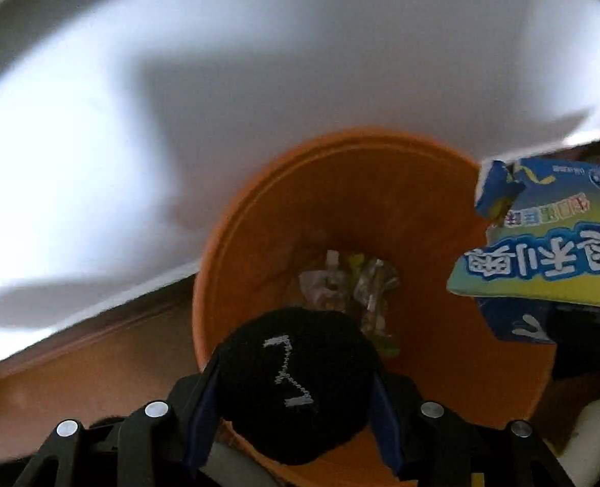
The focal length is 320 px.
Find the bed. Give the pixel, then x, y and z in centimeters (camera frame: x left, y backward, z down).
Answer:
(90,122), at (8.9, -10.7, -5.5)

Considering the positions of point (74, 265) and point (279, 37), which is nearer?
point (279, 37)

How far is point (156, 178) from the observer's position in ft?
0.54

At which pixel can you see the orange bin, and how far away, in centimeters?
(274, 199), 20.4 centimeters

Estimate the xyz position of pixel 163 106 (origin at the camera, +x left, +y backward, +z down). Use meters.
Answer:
(0.058, -0.119, -0.061)

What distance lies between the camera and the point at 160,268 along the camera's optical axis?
286mm

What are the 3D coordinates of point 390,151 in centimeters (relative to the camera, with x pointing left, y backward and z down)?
(-5.9, -19.5, -6.1)

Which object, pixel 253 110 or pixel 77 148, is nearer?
pixel 77 148

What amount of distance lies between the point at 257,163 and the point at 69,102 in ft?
0.40

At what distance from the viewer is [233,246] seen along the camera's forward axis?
18.9 centimetres

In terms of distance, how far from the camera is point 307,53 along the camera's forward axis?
0.12 metres

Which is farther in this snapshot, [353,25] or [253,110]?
[253,110]

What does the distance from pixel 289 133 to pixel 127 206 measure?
0.11 meters

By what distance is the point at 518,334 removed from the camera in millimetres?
95

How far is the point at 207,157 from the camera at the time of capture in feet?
0.55

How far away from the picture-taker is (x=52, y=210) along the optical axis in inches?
5.61

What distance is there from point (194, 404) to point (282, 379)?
2.7 cm

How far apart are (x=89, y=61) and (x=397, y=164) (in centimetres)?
19.2

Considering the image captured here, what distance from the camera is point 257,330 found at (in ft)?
0.32

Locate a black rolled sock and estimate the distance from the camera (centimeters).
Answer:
[294, 388], 8.4 centimeters
